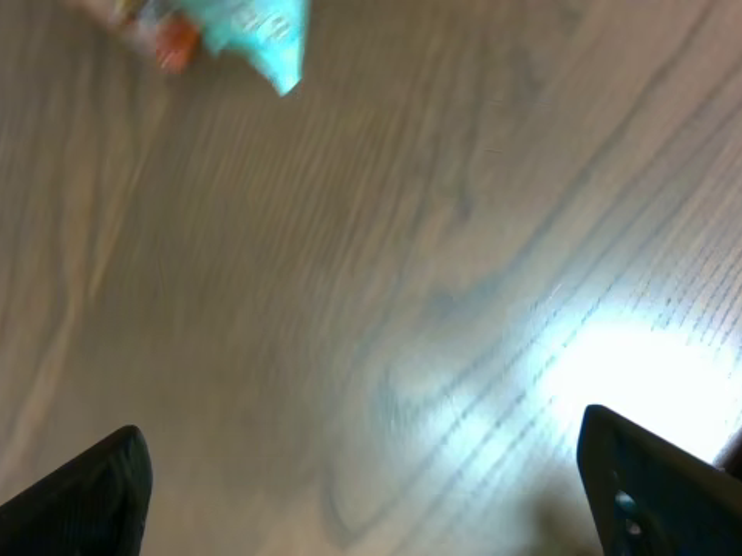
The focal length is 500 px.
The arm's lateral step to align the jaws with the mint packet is 4.5 cm to the left.
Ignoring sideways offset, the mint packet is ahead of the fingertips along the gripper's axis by 19.1 cm.
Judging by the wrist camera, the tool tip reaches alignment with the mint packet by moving up.
